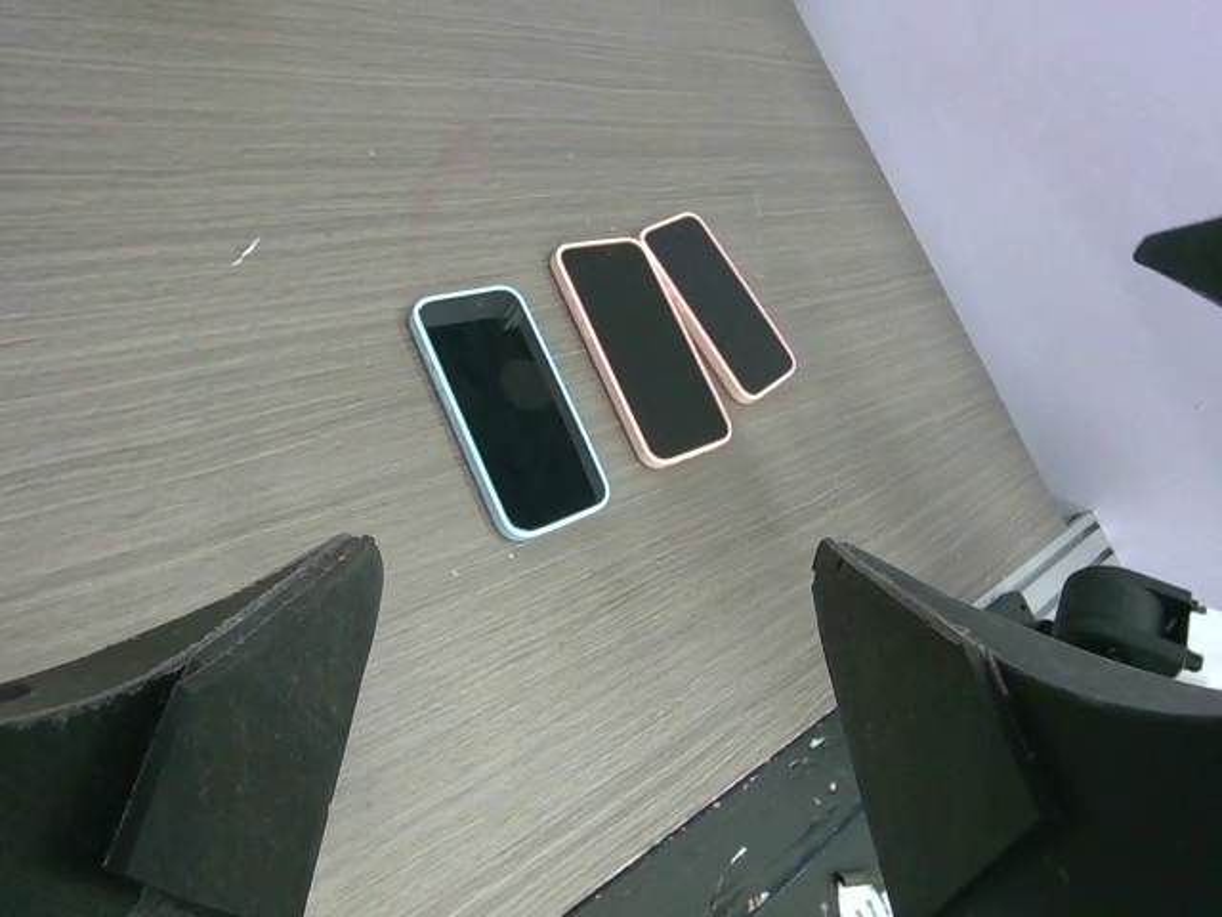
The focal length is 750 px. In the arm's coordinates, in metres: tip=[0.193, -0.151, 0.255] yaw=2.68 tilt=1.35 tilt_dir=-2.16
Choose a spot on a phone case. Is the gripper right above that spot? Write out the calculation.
Phone case: at (485, 488)
Spot straight below the gripper: (325, 702)
Gap right in the image ≈ 0.065 m
Gap up in the image ≈ 0.116 m
Image right, in the arm's axes = (cos(yaw), sin(yaw)) = (cos(2.68), sin(2.68)) = (-0.895, 0.445)
Image up, in the arm's axes = (-sin(yaw), cos(yaw)) = (-0.445, -0.895)
Move = gap right × image right + gap up × image up = 0.065 × (-0.895, 0.445) + 0.116 × (-0.445, -0.895) = (-0.110, -0.075) m
Target = tip + move = (0.193, -0.151) + (-0.110, -0.075) = (0.083, -0.226) m
Length of the move = √((-0.110)² + (-0.075)²) = 0.133 m
Lined up (within 0.02 m)? 0.133 ≥ 0.02, so no
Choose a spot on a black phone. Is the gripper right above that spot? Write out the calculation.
Black phone: at (736, 335)
Spot straight below the gripper: (325, 702)
Gap right in the image ≈ 0.251 m
Gap up in the image ≈ 0.278 m
Image right, in the arm's axes = (cos(yaw), sin(yaw)) = (cos(2.68), sin(2.68)) = (-0.895, 0.445)
Image up, in the arm's axes = (-sin(yaw), cos(yaw)) = (-0.445, -0.895)
Move = gap right × image right + gap up × image up = 0.251 × (-0.895, 0.445) + 0.278 × (-0.445, -0.895) = (-0.348, -0.137) m
Target = tip + move = (0.193, -0.151) + (-0.348, -0.137) = (-0.155, -0.288) m
Length of the move = √((-0.348)² + (-0.137)²) = 0.374 m
Lined up (within 0.02 m)? 0.374 ≥ 0.02, so no
